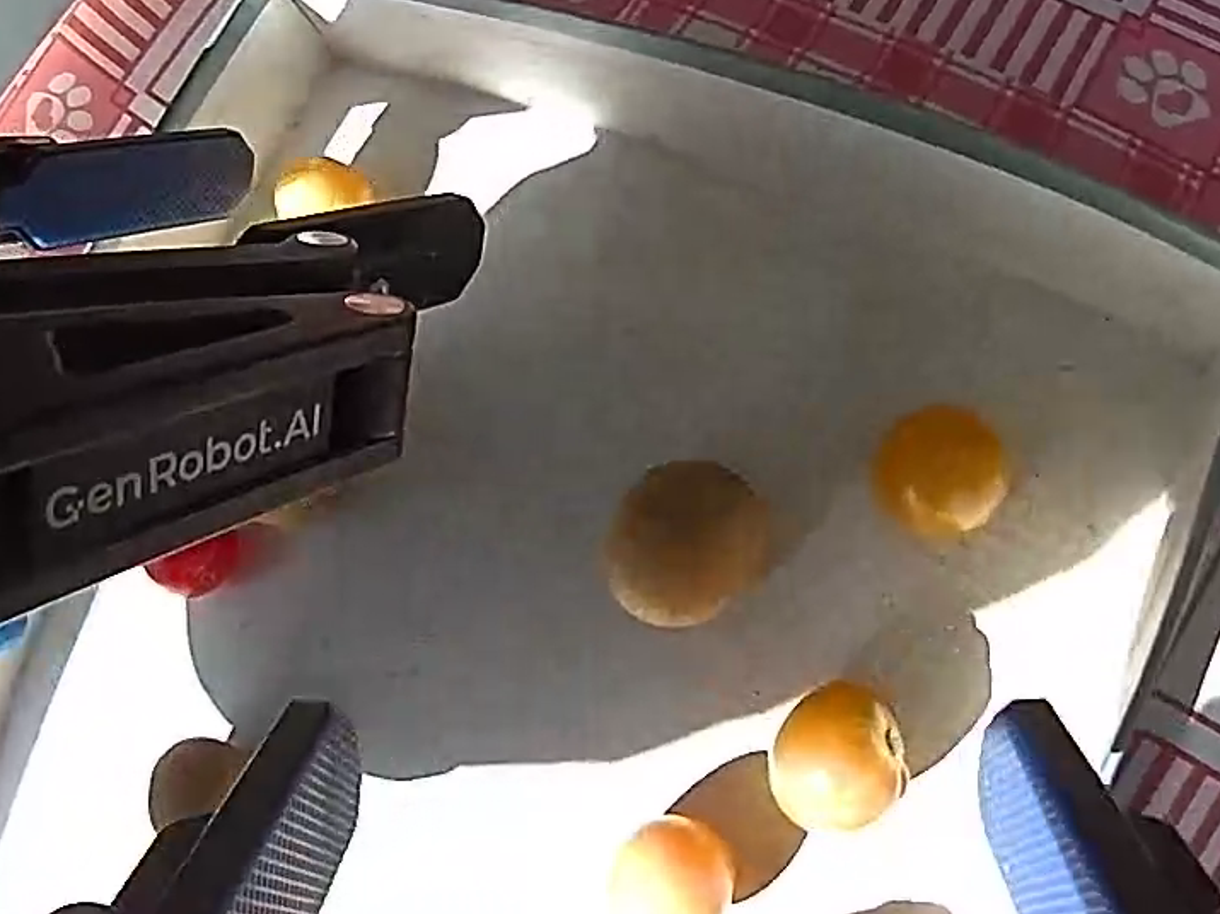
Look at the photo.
[request] Would nudging the camera leftward bring the orange fruit at (x=942, y=473) closer to the middle of the view?
A) yes B) no
[reply] B
[request] Going by the picture, should the orange fruit at (x=942, y=473) be shifted right or left to make it more off-centre?
A) right B) left
[reply] A
